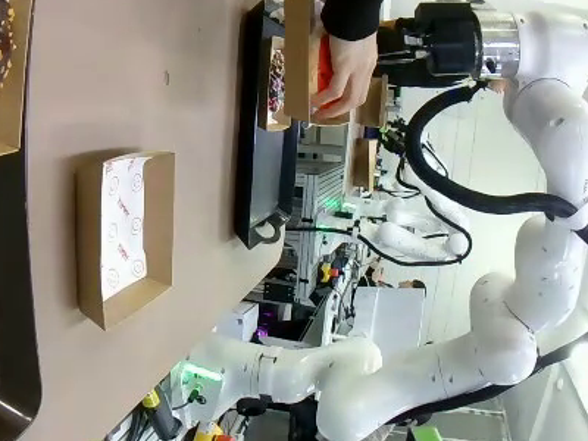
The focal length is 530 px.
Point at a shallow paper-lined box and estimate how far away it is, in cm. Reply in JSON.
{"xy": [100, 180], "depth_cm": 40.7}
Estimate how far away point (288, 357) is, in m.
1.073
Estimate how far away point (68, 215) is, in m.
0.414
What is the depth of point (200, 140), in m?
0.656
